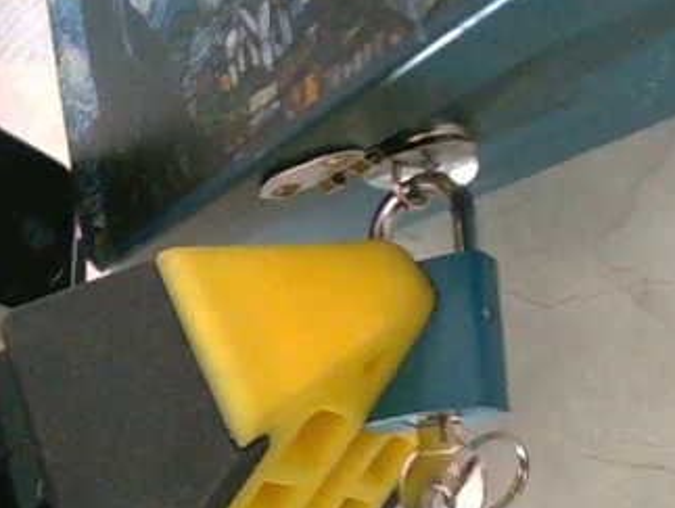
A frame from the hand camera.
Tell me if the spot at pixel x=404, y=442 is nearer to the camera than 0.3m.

yes

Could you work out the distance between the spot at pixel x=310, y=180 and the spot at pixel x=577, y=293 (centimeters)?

6.7cm

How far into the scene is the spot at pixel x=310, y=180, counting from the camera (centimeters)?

13.0cm

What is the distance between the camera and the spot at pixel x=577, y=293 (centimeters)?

16.6cm

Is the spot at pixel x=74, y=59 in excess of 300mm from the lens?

no

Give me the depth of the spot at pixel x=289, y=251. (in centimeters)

12.5cm

